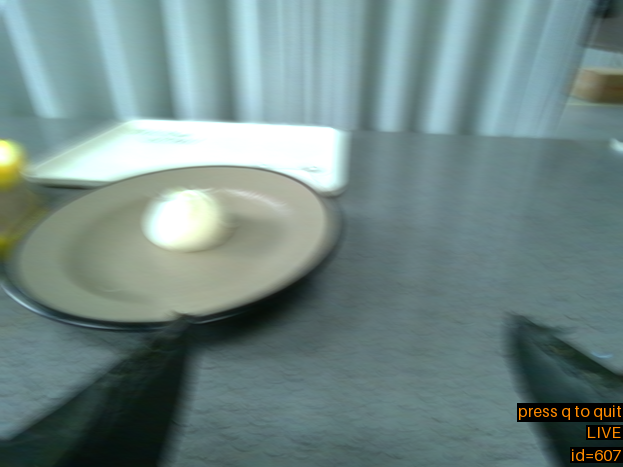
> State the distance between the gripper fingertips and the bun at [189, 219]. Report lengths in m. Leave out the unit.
0.214
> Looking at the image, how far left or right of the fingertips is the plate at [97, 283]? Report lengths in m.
0.152 to the left
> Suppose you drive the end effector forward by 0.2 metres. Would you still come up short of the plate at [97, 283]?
No
